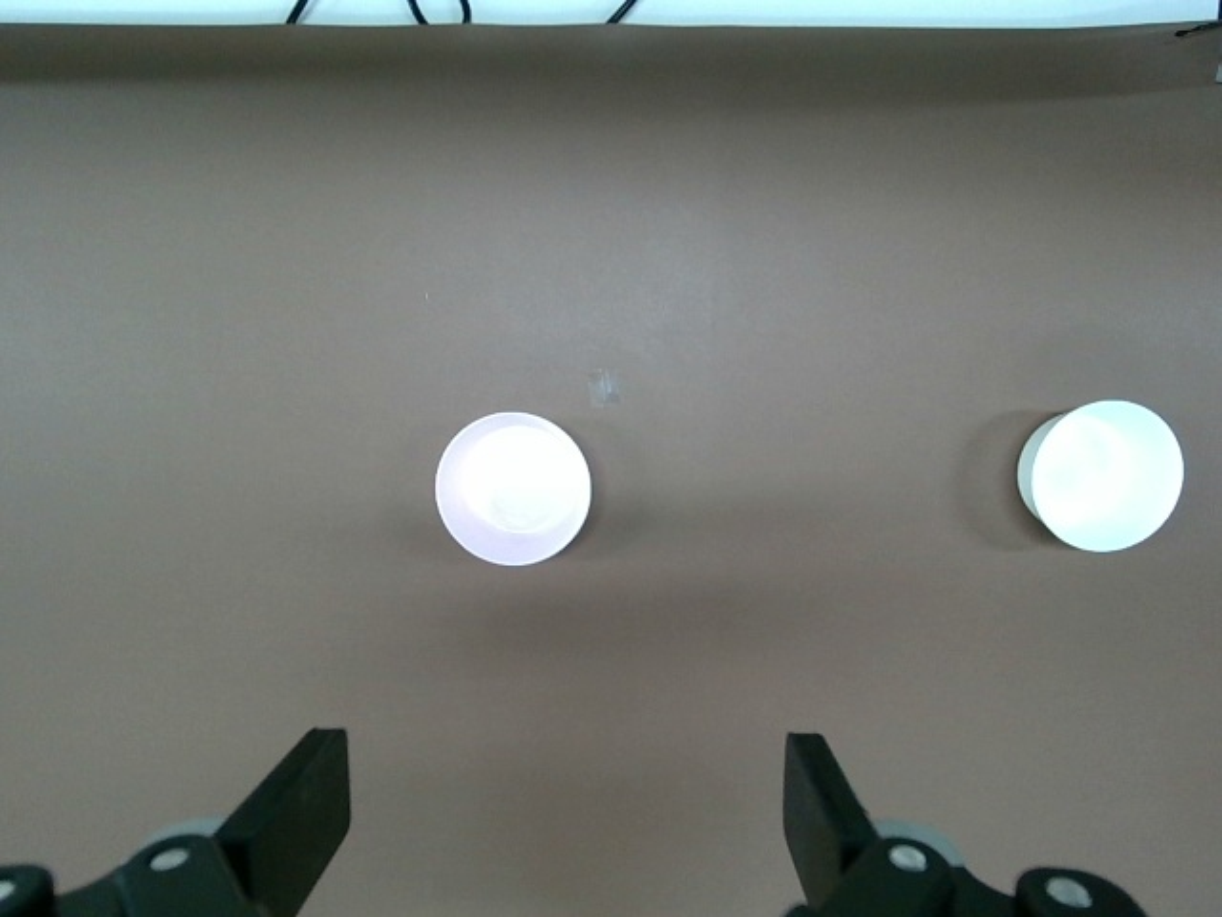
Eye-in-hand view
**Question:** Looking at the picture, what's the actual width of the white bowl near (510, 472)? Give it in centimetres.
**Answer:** Around 12.2 cm

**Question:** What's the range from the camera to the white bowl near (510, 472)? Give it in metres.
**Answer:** Around 0.605 m

